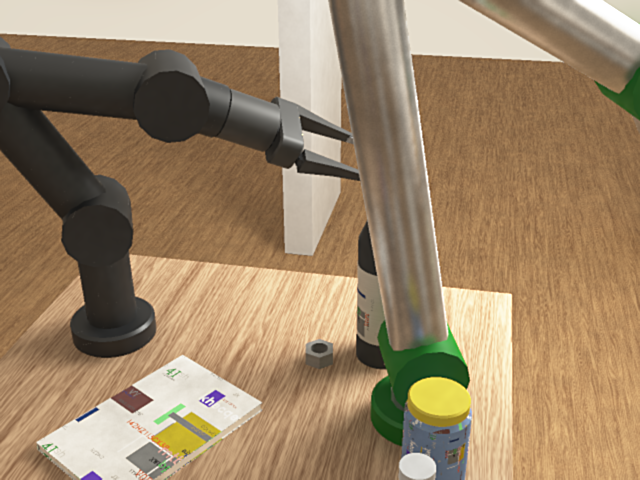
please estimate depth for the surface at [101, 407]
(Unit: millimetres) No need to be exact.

1008

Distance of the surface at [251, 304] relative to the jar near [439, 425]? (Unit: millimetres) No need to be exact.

512

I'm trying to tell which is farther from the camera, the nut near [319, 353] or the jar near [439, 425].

nut

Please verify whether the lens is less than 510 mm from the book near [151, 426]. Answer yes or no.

No

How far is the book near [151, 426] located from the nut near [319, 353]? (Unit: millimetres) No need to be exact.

250

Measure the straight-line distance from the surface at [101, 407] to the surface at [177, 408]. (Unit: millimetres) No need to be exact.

98

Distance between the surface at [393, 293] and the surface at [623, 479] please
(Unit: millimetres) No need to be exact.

1275

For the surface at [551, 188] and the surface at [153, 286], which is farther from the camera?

surface at [551, 188]

